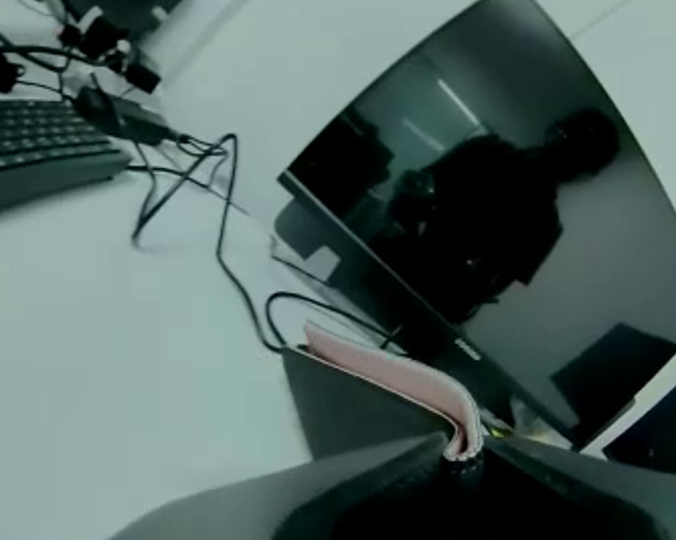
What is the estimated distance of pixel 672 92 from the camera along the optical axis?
1.176ft

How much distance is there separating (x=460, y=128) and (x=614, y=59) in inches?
19.67

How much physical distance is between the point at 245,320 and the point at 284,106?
399 millimetres

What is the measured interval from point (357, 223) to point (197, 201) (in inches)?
8.81

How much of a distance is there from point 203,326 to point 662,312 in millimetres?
585

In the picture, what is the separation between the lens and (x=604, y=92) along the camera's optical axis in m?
0.244

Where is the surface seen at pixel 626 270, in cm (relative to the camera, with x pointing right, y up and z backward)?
(37.1, 0.7, -28.2)

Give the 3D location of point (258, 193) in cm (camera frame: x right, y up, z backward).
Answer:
(-14.6, 13.6, -57.3)

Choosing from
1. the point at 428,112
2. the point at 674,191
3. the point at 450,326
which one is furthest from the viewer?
the point at 674,191

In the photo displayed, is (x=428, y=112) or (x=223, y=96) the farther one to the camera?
(x=223, y=96)

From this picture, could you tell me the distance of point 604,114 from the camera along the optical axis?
25.0 centimetres

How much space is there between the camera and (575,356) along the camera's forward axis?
12.81 inches

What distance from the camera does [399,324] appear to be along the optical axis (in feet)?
1.512

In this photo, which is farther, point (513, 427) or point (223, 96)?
point (223, 96)

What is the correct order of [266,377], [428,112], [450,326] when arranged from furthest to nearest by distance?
[450,326] > [428,112] > [266,377]

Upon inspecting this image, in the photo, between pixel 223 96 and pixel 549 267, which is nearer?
pixel 549 267

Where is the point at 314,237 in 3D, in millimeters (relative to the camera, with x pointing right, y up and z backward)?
(-34, 47, -460)

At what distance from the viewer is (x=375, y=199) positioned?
33.5cm

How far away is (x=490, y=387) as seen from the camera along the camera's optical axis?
0.462m

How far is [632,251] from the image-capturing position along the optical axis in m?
0.275

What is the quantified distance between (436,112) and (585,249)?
0.248m

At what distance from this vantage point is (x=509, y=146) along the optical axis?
290 mm

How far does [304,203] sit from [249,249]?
0.367ft
